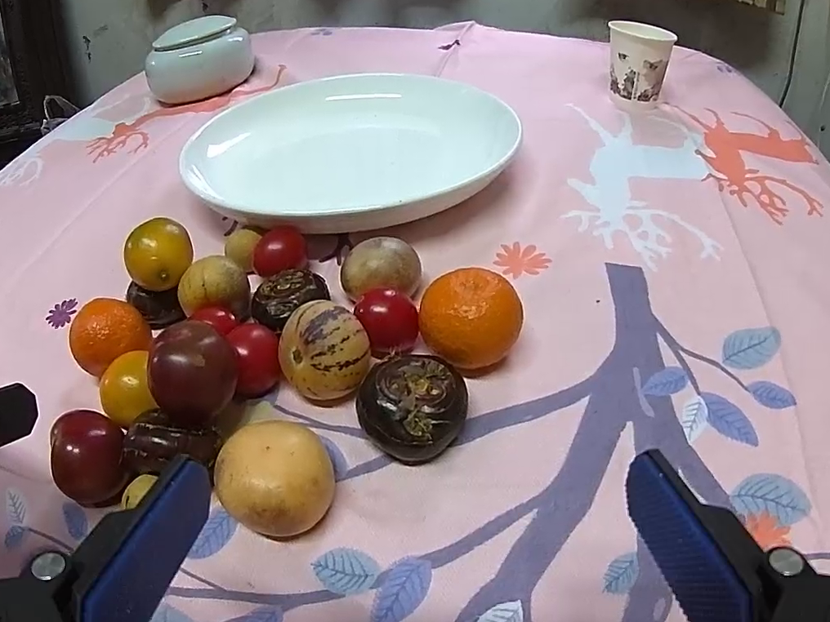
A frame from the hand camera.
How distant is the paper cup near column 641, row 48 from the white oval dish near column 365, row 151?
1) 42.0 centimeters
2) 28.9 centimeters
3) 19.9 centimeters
2) 28.9 centimeters
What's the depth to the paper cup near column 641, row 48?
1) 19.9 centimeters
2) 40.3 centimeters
2) 40.3 centimeters
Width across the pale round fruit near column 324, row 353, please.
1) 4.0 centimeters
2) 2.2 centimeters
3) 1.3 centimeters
1) 4.0 centimeters
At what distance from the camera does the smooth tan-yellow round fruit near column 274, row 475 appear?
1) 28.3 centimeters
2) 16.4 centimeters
2) 16.4 centimeters
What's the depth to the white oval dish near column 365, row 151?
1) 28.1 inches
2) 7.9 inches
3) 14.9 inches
3) 14.9 inches
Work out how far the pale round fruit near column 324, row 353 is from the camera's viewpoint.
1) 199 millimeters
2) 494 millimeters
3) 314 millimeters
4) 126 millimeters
1) 199 millimeters
